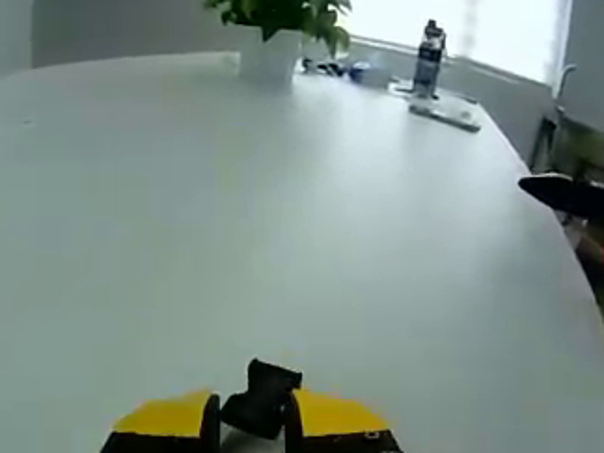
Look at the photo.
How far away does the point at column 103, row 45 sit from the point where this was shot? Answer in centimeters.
239.5 centimeters.
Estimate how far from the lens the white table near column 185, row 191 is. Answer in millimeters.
283 millimeters, roughly.
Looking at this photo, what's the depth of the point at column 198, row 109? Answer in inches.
20.3 inches or so.
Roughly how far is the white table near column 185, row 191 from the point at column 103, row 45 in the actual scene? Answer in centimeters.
Close to 281.3 centimeters.
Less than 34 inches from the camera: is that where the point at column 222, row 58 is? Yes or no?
No.
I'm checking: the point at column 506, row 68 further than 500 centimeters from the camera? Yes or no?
No.
